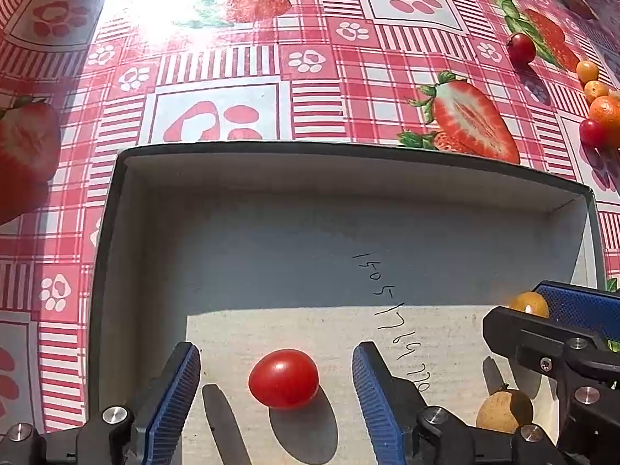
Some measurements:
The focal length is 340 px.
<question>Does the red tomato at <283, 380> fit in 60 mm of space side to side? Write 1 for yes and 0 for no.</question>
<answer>1</answer>
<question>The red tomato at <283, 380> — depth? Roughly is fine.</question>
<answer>About 108 mm.</answer>
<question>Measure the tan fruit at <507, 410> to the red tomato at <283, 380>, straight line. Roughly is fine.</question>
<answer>About 90 mm.</answer>
